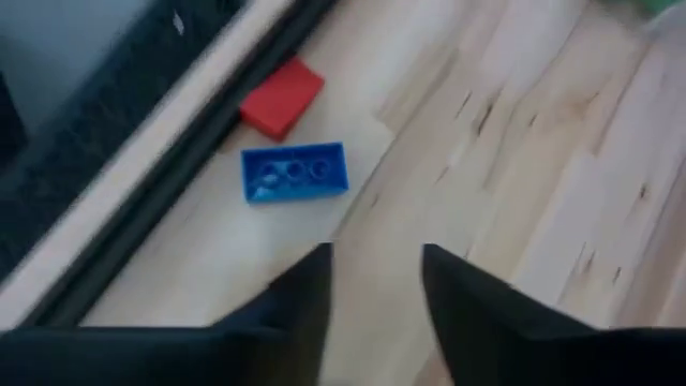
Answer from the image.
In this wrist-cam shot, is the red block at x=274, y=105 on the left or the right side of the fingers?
left
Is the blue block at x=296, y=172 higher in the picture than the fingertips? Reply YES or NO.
YES
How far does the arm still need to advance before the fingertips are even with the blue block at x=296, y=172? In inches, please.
5 in
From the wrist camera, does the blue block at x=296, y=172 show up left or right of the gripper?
left
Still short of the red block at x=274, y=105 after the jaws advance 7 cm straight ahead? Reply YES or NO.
YES
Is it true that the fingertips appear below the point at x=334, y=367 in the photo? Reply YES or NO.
NO
